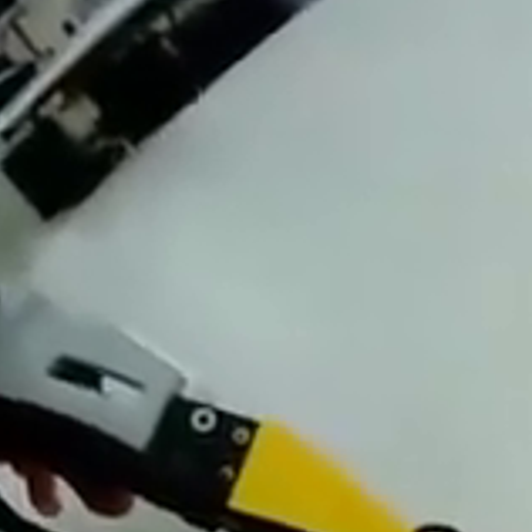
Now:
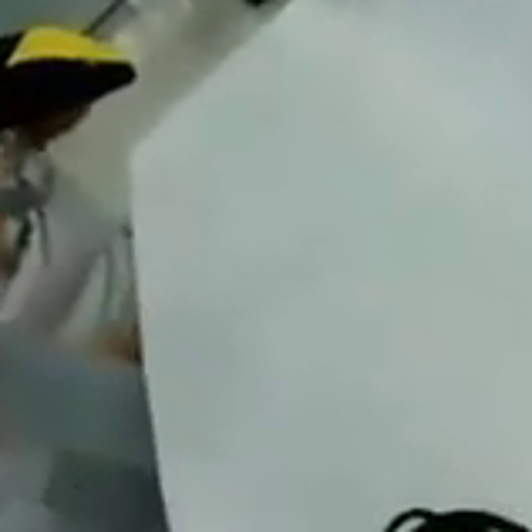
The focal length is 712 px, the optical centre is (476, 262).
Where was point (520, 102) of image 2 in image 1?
[202, 333]
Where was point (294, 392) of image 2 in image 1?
out of view
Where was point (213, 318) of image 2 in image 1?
out of view
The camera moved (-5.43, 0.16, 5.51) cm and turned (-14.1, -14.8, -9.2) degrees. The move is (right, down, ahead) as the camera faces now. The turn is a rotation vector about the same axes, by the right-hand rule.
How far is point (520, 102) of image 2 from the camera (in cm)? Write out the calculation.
Match in image 1: (202, 333)
Lens distortion: too large to triangulate
Depth ~ 25.6 cm
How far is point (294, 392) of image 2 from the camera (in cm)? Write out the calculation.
Match in image 1: out of view, so can't triangulate
Depth ~ 21.6 cm
